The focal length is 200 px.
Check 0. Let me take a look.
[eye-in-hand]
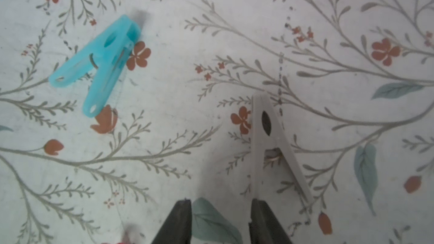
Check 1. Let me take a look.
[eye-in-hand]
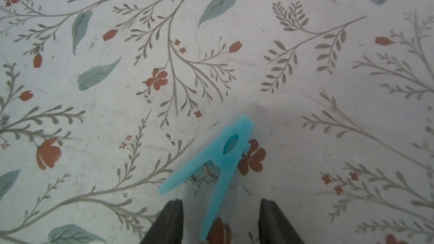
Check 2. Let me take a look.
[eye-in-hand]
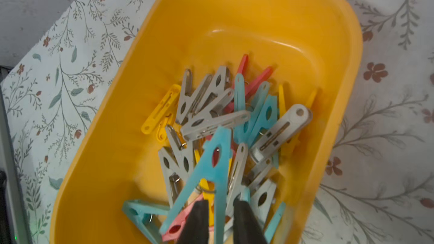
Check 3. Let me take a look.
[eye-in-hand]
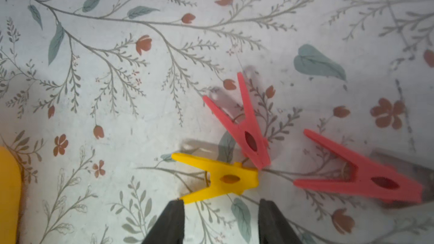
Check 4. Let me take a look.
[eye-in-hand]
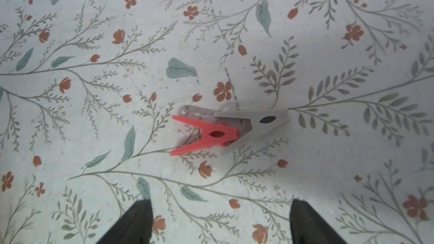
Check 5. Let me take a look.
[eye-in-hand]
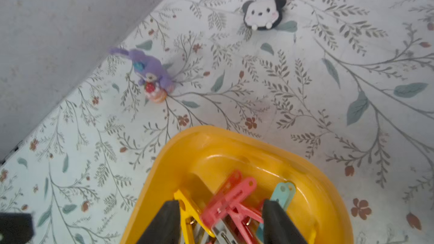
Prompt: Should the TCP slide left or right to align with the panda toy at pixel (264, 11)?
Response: Right.

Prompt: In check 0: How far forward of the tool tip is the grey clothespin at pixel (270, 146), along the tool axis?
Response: Approx. 0.028m.

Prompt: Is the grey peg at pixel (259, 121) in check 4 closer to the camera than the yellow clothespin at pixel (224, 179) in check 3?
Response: No.

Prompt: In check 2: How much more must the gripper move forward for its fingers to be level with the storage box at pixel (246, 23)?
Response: Approx. 0.149m.

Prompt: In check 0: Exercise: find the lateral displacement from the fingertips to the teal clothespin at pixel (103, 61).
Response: Left 0.065m.

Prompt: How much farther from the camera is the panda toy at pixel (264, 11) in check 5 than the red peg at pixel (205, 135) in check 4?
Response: 0.114m.

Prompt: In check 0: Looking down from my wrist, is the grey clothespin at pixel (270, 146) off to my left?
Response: No.

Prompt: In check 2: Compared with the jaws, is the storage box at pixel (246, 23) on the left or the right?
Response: Right.

